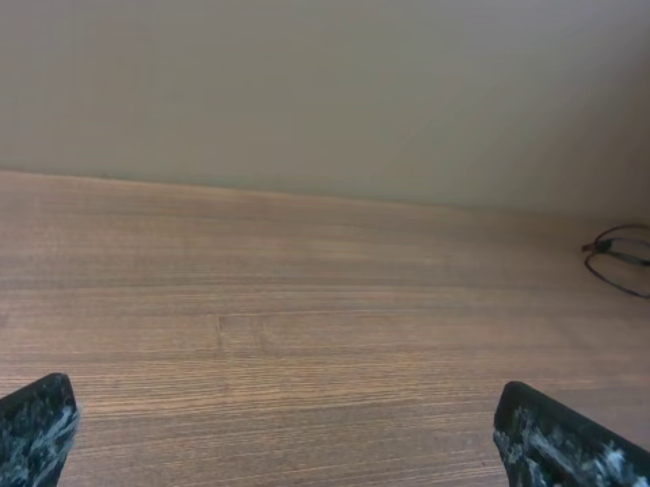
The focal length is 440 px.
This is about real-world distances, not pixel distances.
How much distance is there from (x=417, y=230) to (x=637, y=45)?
0.46 meters

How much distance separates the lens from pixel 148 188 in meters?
0.56

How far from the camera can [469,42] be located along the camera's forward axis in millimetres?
628

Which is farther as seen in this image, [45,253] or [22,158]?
[22,158]

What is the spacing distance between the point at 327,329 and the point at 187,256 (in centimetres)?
16.5

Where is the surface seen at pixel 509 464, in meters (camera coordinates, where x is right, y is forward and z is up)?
(0.038, 0.094, -0.046)

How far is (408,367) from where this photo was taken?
38.1 centimetres

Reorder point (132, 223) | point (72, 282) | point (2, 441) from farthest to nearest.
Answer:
point (132, 223) > point (72, 282) > point (2, 441)

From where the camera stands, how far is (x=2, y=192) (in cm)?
46.8

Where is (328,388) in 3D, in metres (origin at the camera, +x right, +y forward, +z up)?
(0.002, 0.338, -0.112)

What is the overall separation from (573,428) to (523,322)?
0.45 meters

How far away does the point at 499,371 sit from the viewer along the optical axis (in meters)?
0.41

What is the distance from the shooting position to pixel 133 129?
1.808 feet

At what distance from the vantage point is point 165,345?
13.15 inches

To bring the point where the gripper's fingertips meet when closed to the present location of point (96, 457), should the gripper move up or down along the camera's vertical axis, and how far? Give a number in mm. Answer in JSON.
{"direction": "down", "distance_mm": 92}

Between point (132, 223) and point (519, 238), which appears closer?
point (132, 223)

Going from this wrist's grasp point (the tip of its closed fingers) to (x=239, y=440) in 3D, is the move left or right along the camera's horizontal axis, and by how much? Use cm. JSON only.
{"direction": "left", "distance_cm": 4.8}

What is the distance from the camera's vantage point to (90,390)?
0.927 feet

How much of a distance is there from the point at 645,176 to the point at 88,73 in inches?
37.65

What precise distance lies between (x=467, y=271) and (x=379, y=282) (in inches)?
5.49

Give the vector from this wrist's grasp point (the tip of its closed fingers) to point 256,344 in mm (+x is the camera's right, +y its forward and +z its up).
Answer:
(-49, 266, -49)

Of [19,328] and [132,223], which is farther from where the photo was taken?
[132,223]

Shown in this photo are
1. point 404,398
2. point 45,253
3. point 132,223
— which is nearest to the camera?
point 404,398

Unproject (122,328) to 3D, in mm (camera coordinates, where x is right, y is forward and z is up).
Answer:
(-162, 338, -67)

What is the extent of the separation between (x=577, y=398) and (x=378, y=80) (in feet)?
1.47

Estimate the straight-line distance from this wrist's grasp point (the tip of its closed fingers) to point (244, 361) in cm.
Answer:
25.9

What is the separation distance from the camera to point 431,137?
689mm
